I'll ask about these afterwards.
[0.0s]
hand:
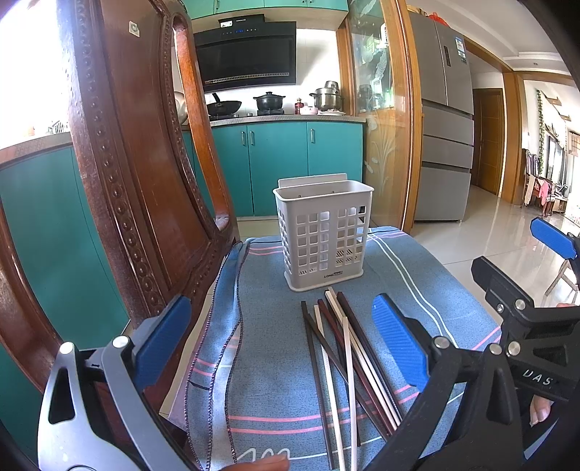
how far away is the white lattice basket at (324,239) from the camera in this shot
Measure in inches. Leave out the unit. 12.5
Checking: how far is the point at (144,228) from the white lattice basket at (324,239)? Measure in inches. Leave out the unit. 9.2
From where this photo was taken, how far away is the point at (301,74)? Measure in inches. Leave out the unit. 65.0
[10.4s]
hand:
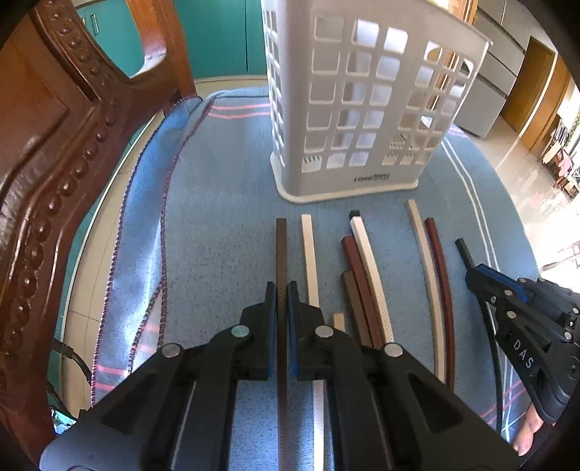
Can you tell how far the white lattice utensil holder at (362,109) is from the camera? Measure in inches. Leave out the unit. 4.0
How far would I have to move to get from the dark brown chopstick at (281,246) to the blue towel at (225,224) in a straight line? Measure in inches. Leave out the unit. 1.6
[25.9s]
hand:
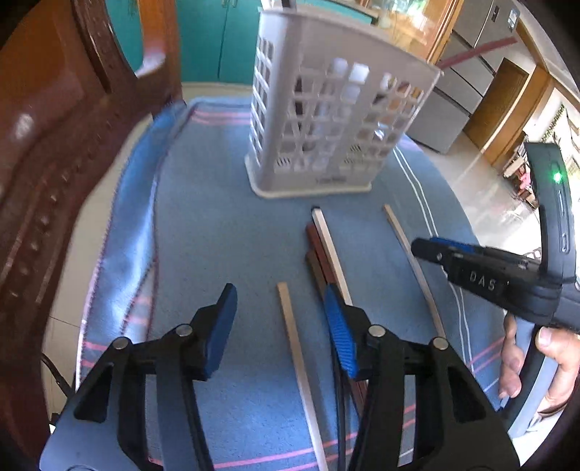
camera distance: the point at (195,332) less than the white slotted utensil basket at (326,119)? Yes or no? yes
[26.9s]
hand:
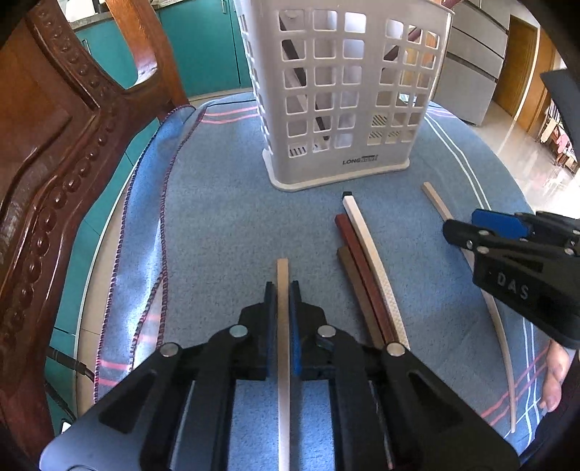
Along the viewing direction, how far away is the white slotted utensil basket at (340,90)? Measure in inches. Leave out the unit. 4.3
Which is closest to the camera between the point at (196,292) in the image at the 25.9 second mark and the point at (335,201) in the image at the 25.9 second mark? point at (196,292) in the image at the 25.9 second mark
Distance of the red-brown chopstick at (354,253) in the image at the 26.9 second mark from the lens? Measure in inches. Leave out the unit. 5.0
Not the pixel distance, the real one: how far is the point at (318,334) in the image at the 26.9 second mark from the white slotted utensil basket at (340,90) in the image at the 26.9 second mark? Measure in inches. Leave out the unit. 5.0
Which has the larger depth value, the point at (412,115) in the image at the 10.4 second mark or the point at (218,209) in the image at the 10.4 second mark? point at (218,209) in the image at the 10.4 second mark
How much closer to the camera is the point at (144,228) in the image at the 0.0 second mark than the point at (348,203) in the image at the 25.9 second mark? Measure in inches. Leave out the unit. 1.7
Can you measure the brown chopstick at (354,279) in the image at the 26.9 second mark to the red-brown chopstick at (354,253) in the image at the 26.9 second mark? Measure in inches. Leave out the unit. 0.6
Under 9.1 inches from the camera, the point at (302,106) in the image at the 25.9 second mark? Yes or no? yes
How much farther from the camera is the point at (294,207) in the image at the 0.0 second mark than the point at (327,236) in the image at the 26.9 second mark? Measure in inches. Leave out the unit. 5.5
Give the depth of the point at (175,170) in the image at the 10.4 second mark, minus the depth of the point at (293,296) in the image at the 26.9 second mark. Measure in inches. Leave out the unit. 2.0
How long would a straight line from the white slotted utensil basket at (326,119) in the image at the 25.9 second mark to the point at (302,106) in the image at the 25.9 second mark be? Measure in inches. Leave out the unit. 0.9
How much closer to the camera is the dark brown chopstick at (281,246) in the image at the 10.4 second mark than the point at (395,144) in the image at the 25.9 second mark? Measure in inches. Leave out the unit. 1.3
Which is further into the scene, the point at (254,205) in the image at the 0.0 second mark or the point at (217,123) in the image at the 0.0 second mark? point at (254,205) in the image at the 0.0 second mark
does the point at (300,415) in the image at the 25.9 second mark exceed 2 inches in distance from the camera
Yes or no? yes
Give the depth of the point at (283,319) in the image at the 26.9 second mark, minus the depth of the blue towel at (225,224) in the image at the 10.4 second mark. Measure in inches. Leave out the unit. -1.2
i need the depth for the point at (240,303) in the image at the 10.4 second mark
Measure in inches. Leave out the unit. 4.9
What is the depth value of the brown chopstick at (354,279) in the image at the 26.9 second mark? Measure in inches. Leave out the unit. 4.7
